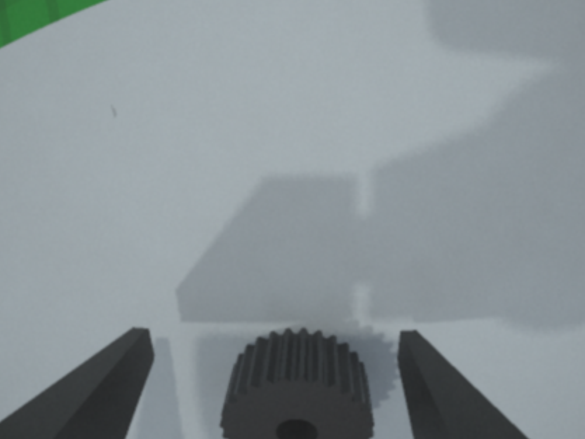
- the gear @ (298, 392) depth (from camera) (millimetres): 102
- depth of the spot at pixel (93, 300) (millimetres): 122
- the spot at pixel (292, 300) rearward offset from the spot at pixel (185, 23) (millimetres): 23
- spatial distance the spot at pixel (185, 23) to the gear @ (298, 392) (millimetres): 92
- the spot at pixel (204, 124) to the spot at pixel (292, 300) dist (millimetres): 52
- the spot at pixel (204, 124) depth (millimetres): 102
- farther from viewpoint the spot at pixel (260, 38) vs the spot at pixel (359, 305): spot at pixel (359, 305)
